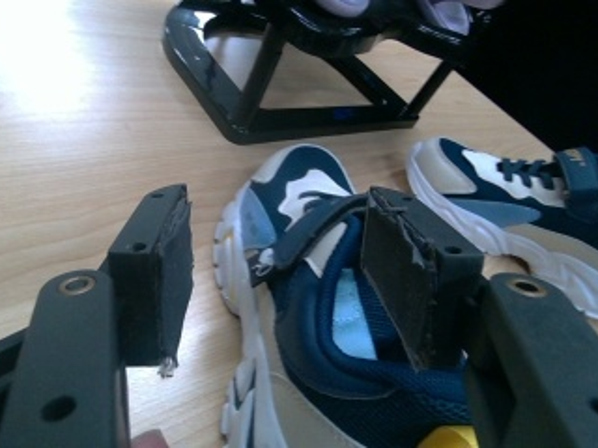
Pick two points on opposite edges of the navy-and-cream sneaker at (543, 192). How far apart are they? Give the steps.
Physical size ~ 9.3 cm
Edges: (507, 252), (570, 150)
Size in the image = sqrt((570 - 507)**2 + (252 - 150)**2) = 120 px
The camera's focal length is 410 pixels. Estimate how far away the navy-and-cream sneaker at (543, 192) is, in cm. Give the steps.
Depth = focal length * physical size / size in the image = 410 * 9.3 / 120 = 31.8 cm
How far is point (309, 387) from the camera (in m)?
0.134
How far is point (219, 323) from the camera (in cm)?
21.3
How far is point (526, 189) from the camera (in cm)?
32.0
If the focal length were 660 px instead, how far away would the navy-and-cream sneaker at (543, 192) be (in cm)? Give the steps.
Depth = focal length * physical size / size in the image = 660 * 9.3 / 120 = 51.2 cm
